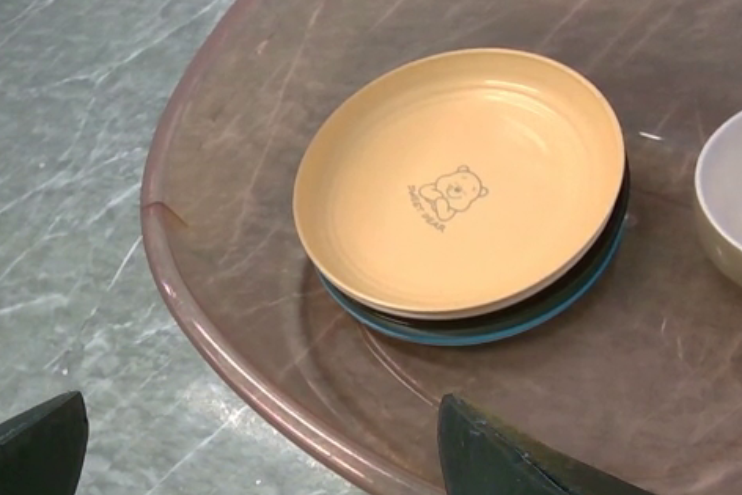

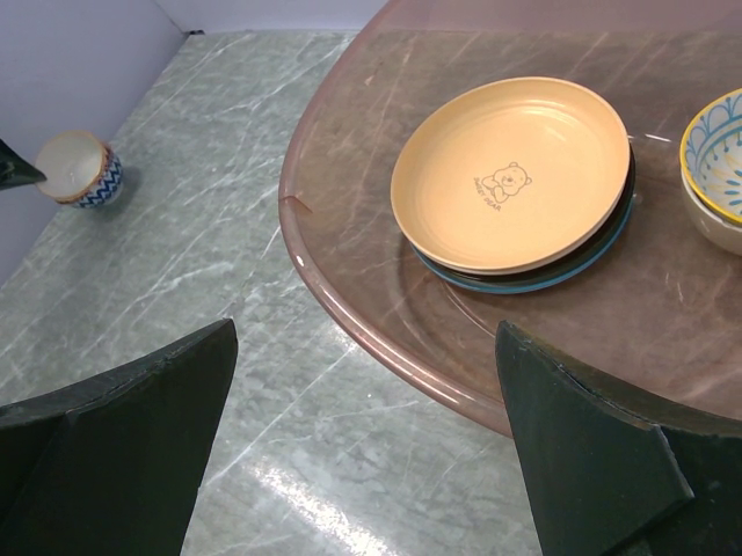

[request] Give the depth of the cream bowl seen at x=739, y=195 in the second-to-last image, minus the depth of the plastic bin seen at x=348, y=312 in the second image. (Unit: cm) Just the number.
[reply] 5.8
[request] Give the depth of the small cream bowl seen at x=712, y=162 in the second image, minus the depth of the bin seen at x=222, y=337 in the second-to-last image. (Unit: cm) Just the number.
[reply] 6.4
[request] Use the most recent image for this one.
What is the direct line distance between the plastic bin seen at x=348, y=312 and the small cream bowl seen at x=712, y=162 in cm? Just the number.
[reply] 29.0
